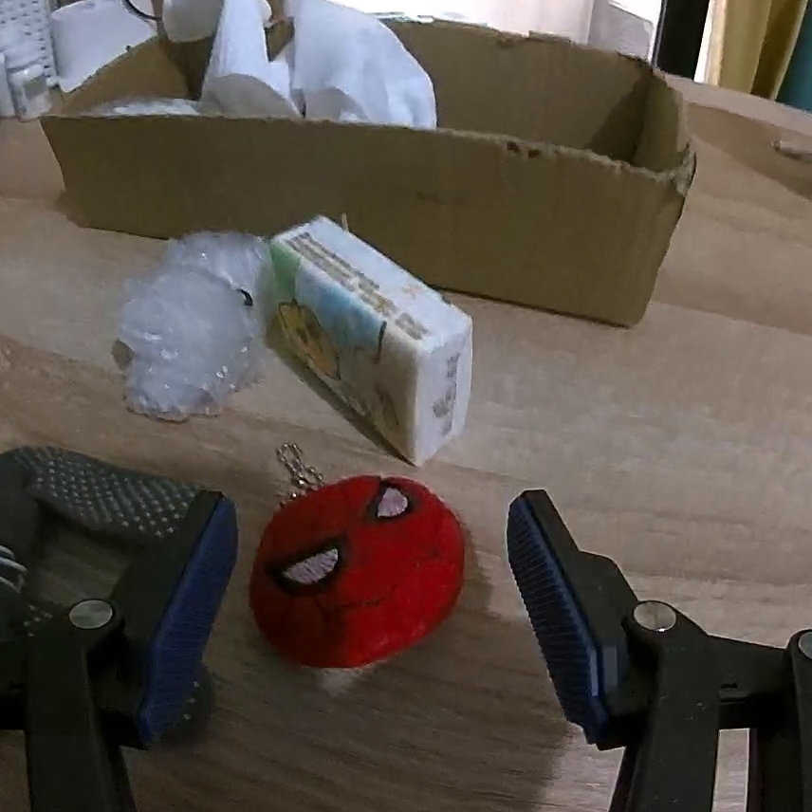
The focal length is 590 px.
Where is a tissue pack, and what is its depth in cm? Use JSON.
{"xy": [371, 335], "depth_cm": 14.2}
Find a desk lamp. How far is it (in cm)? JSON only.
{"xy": [105, 3], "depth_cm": 39.6}
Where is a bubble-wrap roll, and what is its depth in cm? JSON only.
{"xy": [191, 325], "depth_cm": 16.4}
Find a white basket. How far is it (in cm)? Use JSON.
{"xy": [1, 12], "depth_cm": 36.8}
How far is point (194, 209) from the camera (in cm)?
22.6
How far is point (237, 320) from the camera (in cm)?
17.3
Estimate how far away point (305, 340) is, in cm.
17.4
